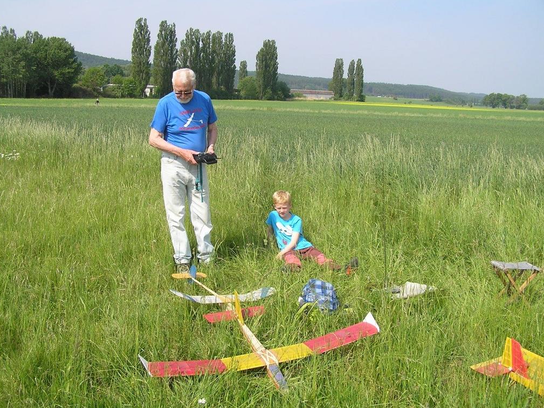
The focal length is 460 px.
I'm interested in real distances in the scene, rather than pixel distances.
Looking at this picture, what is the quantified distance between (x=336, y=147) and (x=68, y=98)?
66538 millimetres

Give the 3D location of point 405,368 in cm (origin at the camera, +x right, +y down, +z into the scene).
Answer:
(77, 95, 263)

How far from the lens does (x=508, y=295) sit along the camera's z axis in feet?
11.7

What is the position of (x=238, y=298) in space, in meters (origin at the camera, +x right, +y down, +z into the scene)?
(-0.25, 0.70, 3.37)

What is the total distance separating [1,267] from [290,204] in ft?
8.84

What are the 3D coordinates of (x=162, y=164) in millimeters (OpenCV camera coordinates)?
(-1051, -383, 4378)

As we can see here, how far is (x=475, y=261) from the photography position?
4.31m

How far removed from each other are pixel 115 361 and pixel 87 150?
730 cm

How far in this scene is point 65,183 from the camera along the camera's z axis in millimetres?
7147

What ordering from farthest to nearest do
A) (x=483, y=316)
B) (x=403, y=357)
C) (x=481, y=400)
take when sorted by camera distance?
(x=483, y=316) > (x=403, y=357) > (x=481, y=400)

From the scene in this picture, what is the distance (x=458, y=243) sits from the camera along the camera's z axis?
15.7ft

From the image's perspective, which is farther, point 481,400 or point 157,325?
point 157,325

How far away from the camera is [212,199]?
623 cm

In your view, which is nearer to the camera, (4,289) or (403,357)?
(403,357)

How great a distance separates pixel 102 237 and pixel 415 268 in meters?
3.08

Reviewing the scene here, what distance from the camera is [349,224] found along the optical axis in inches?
206

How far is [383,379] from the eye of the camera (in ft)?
8.41

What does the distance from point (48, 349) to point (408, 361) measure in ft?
6.96

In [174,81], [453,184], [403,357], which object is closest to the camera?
[403,357]

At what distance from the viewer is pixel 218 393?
245 cm

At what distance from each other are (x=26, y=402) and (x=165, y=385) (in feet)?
2.24

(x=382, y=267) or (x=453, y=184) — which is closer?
(x=382, y=267)

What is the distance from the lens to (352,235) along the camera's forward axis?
4.96 m
